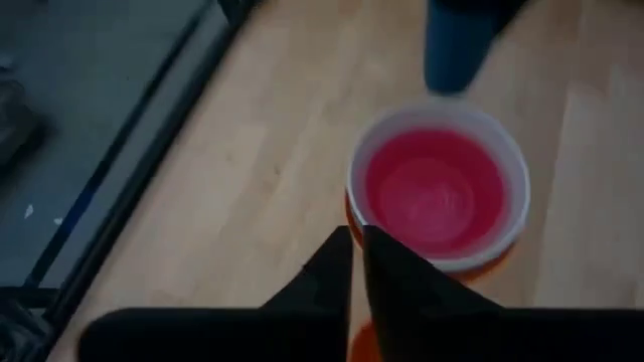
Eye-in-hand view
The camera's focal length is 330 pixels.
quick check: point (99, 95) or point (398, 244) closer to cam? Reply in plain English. That would be point (398, 244).
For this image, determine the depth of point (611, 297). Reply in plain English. The depth is 12.6 inches.
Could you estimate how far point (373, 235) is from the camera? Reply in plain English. Estimated at 3.8 inches.
